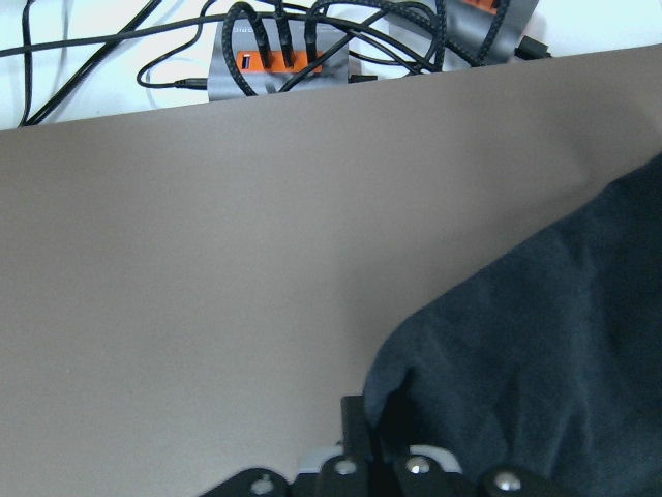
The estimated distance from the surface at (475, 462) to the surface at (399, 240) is 0.103 metres.
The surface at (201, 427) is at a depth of 0.208 metres.
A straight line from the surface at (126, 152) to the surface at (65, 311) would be 0.082 metres long.
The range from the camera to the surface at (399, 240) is 0.226 metres.
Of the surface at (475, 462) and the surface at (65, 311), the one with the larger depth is the surface at (65, 311).
